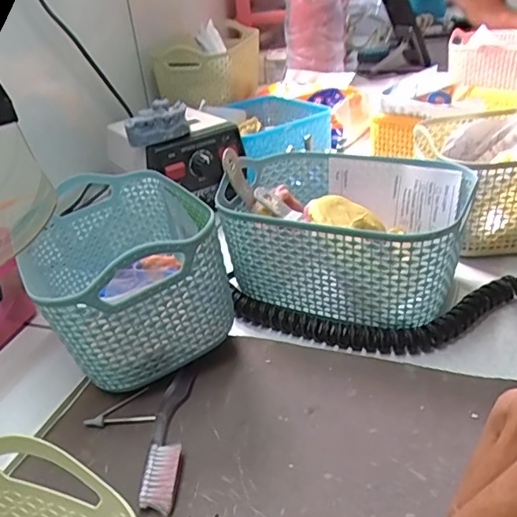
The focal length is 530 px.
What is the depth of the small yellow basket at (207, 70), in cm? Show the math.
Edge pixels: (151, 63), (259, 63)
True size ≈ 15.3 cm
Apparent size = 259 − 151 = 108 px
Depth = focal length × true size ÷ apparent size = 530 × 15.3 ÷ 108 = 75.1 cm
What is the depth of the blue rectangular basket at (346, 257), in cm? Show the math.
Edge pixels: (215, 208), (467, 228)
True size ≈ 18.6 cm
Apparent size = √((467 − 215)² + (228 − 208)²) = 253 px
Depth = focal length × true size ÷ apparent size = 530 × 18.6 ÷ 253 = 39.0 cm
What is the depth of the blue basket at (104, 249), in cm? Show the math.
Edge pixels: (125, 173), (125, 391)
True size ≈ 15.3 cm
Apparent size = 391 − 173 = 218 px
Depth = focal length × true size ÷ apparent size = 530 × 15.3 ÷ 218 = 37.2 cm
